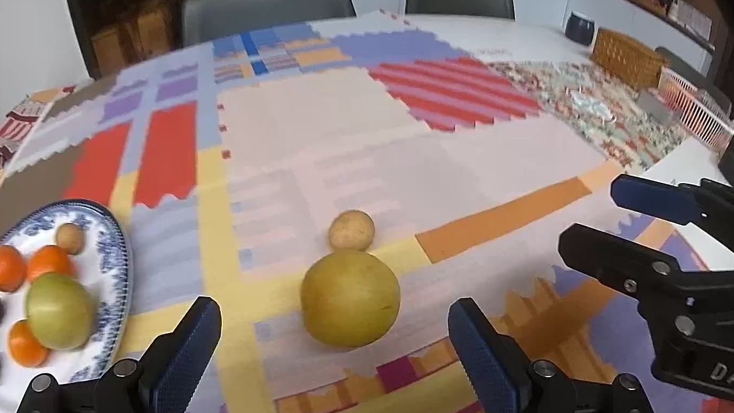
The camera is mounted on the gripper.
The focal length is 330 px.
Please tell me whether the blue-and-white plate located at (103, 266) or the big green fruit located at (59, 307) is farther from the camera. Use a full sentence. Of the blue-and-white plate located at (103, 266) and the big green fruit located at (59, 307), the one with the larger depth is the blue-and-white plate.
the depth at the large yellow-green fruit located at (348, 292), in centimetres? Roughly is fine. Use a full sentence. In this image, the depth of the large yellow-green fruit located at (348, 292) is roughly 14 centimeters.
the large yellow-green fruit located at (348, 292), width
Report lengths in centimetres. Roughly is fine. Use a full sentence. The estimated width of the large yellow-green fruit located at (348, 292) is 5 centimeters.
